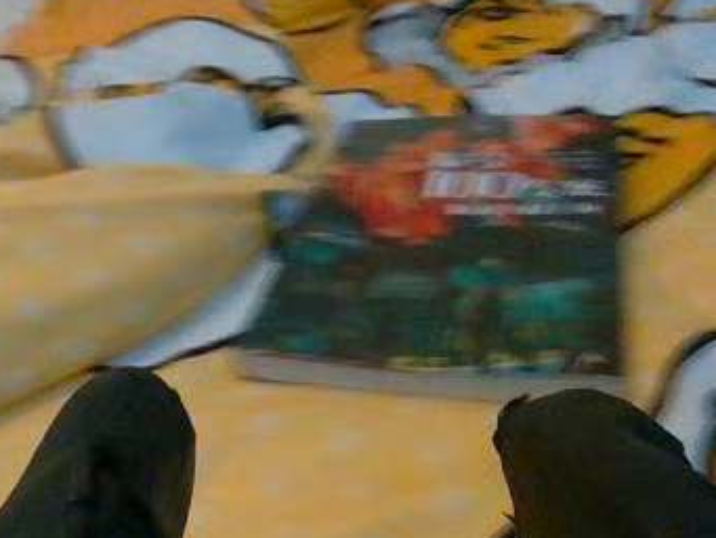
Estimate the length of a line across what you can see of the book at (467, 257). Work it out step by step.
Real size ≈ 13.9 cm
Opposite edges: (283, 260), (616, 256)
Size in pixels = √((616 − 283)² + (260 − 256)²) = 333 px
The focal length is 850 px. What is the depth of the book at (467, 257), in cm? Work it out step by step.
Distance from the camera = focal length × real size ÷ size in pixels = 850 × 13.9 ÷ 333 = 35.5 cm
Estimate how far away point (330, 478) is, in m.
0.288
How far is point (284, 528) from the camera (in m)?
0.276
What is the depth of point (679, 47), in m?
0.522
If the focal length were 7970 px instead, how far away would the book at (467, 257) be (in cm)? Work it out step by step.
Distance from the camera = focal length × real size ÷ size in pixels = 7970 × 13.9 ÷ 333 = 332.7 cm
